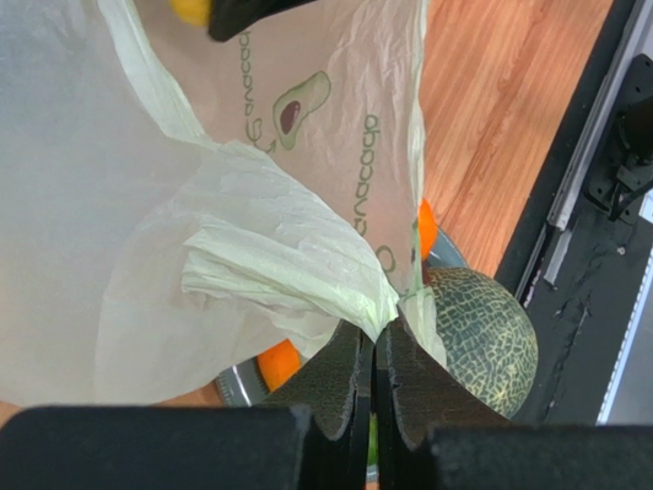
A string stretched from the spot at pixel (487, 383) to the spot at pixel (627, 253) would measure 30.6 centimeters.
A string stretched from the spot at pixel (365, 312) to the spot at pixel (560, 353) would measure 41.3 centimeters.
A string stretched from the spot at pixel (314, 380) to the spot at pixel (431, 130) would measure 41.5 centimeters.
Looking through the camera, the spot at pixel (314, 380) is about 9.0 centimeters away.
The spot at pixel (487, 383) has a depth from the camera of 30.6 centimeters.
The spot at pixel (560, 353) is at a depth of 47.1 centimeters.
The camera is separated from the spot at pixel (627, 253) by 51.3 centimeters.
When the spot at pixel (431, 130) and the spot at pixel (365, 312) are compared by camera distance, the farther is the spot at pixel (431, 130).
